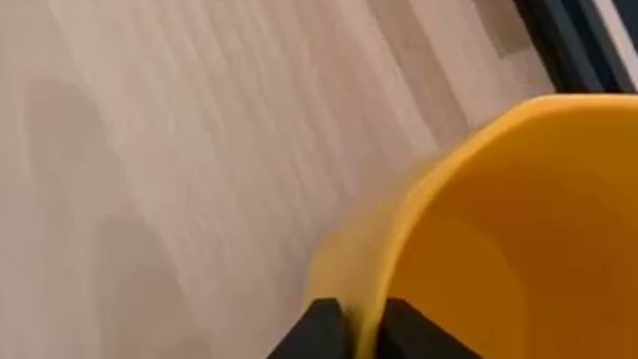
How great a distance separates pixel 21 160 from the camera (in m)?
0.201

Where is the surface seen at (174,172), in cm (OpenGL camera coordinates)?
(-4.5, 0.2, -20.7)

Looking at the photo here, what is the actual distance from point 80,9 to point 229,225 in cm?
8.4

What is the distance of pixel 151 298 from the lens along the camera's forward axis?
200mm

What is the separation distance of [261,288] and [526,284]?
7.9cm

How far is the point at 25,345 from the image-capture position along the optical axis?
7.59 inches

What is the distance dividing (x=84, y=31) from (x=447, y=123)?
0.429 ft

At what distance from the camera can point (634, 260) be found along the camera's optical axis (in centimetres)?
15.2

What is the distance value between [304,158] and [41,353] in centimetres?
9.9

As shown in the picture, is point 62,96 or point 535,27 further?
point 535,27

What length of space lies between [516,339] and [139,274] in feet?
0.364

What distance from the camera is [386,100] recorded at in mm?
220

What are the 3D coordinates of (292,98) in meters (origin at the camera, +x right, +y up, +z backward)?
(-0.009, 0.026, -0.216)

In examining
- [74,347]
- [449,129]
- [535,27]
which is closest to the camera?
[74,347]

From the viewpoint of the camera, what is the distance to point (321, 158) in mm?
214

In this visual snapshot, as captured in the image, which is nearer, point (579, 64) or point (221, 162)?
point (221, 162)

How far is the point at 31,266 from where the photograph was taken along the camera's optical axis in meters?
0.197

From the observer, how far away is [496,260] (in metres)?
0.174

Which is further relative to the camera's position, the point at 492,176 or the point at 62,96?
the point at 62,96

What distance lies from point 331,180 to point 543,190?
76 mm

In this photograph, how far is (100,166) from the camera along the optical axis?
20.4 cm

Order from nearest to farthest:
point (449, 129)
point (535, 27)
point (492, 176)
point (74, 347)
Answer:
point (492, 176)
point (74, 347)
point (449, 129)
point (535, 27)

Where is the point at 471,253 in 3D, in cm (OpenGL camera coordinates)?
(4.0, -1.9, -17.3)
